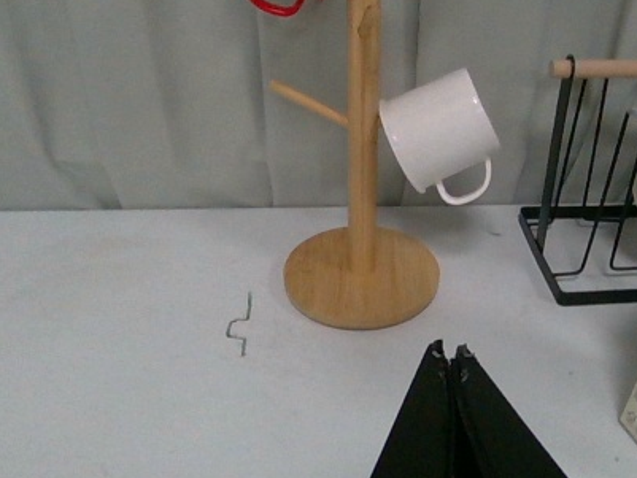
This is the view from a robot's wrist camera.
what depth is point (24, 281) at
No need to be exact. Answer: 54 cm.
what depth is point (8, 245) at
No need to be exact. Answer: 59 cm.
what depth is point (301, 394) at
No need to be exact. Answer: 42 cm.
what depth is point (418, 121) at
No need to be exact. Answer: 42 cm.
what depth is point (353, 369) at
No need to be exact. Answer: 44 cm.
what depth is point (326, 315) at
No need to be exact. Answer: 47 cm.
